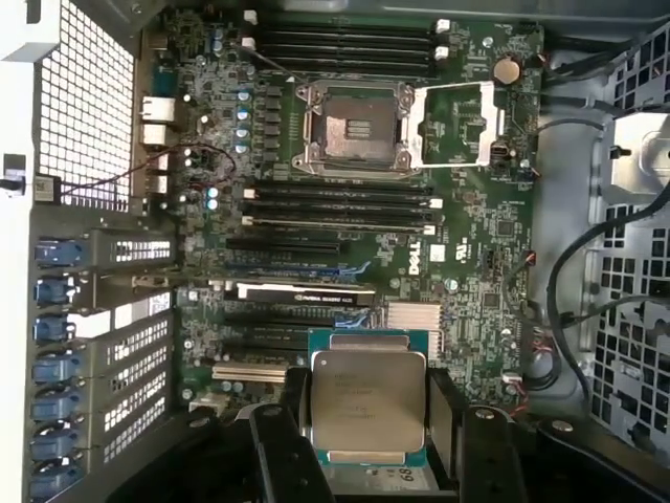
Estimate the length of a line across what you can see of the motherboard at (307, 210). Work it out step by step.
Actual size ≈ 29.5 cm
Endpoints: (159, 208), (531, 215)
Apparent size = √((531 - 159)² + (215 - 208)²) = 372 px
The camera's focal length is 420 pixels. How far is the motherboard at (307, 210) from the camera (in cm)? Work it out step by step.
Depth = focal length × actual size / apparent size = 420 × 29.5 / 372 = 33.3 cm
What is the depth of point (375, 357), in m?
0.153
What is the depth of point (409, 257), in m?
0.333
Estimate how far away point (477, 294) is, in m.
0.334
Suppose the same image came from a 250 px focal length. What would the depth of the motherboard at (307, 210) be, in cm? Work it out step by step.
Depth = focal length × actual size / apparent size = 250 × 29.5 / 372 = 19.8 cm
